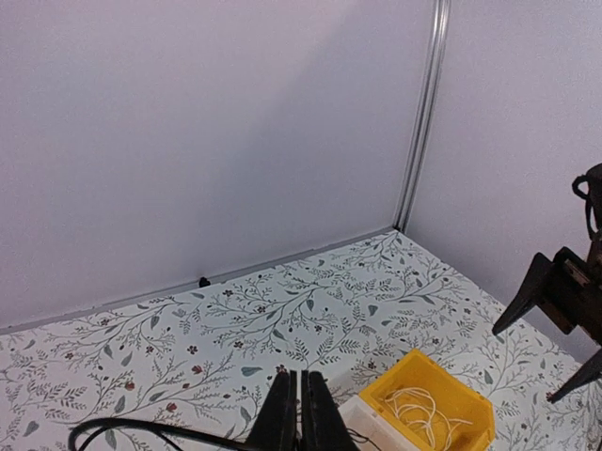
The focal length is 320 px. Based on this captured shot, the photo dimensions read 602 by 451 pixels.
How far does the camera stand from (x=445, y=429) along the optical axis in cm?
35.1

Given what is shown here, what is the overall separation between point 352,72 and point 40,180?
59.3 cm

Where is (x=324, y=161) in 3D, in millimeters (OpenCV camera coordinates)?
(54, -126, 660)

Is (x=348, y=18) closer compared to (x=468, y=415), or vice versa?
(x=468, y=415)

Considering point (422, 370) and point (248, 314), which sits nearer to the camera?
point (422, 370)

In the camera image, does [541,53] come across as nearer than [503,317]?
No

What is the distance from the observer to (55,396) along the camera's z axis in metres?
0.329

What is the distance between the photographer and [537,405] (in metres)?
0.371

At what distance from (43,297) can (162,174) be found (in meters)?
0.325

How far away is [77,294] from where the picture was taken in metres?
0.485

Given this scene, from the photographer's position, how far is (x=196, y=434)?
337mm

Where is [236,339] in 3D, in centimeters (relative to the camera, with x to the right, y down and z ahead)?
(-10.0, 19.2, 49.0)

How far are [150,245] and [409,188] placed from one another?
661mm

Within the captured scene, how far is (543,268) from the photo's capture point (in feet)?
0.727

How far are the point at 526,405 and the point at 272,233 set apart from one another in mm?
592

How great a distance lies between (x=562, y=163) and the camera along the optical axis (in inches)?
19.24

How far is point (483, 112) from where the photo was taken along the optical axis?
24.52 inches
